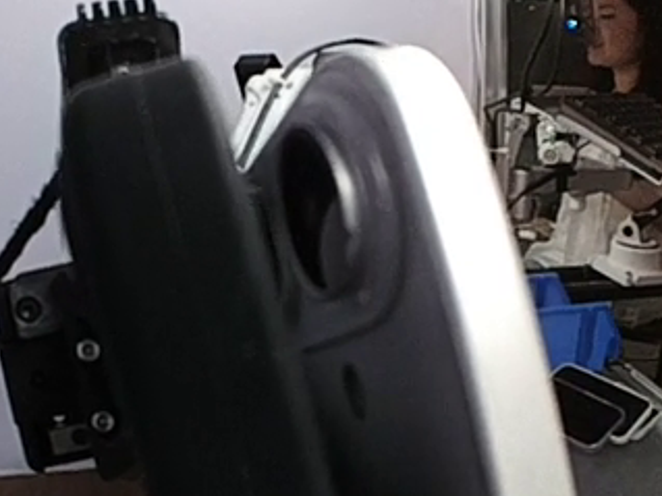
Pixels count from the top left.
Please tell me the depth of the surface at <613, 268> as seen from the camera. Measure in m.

1.376

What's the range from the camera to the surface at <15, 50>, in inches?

26.6

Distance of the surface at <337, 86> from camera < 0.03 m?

No

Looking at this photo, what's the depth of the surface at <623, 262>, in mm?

1354

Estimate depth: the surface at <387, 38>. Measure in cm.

76.5

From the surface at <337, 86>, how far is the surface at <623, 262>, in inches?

56.1

